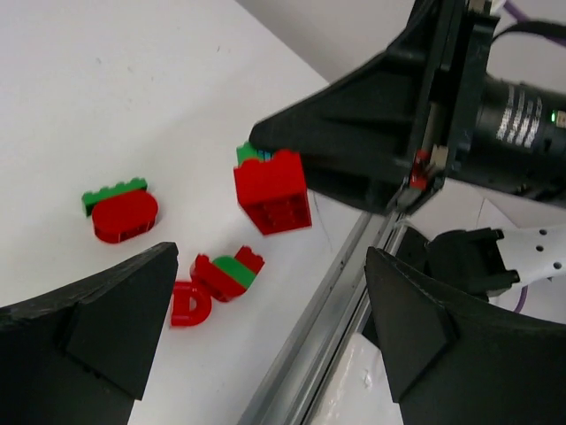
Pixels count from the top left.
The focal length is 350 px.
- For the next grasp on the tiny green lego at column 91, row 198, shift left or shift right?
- Left
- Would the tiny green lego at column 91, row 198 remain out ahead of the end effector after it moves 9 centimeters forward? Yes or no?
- Yes
